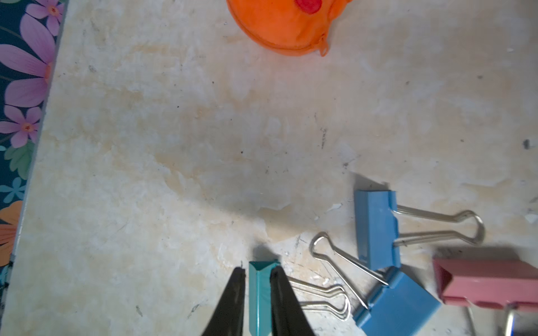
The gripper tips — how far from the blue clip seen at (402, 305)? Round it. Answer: 0.12 m
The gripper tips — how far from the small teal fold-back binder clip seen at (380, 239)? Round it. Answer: 0.09 m
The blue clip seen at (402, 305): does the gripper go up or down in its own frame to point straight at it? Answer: down
